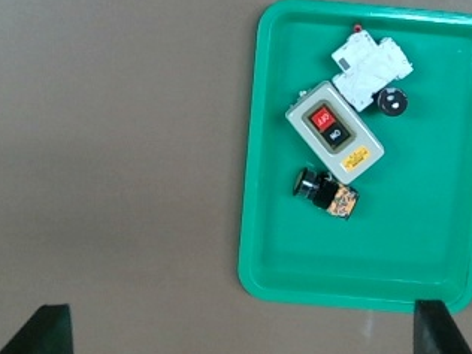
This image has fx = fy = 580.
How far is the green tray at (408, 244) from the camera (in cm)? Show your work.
Actual size ≈ 32.6 cm
Edges: (355, 307), (384, 8)
Apparent size = sqrt((384 - 355)^2 + (307 - 8)^2) = 300 px
Depth = focal length * actual size / apparent size = 580 * 32.6 / 300 = 63.0 cm
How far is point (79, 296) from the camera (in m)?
0.66
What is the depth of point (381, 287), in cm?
64.7
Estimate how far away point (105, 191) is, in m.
0.65
